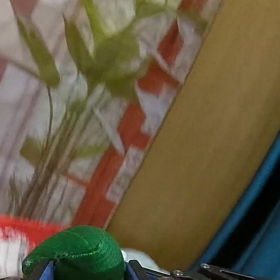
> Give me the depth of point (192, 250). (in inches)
31.2 inches.
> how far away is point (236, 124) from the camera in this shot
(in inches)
29.7 inches.
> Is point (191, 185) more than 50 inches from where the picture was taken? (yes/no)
No.
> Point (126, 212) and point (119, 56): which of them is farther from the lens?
Point (126, 212).
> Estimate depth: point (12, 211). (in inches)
24.6 inches.
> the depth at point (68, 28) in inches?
21.5 inches.
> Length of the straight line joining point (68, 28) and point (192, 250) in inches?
25.5 inches.
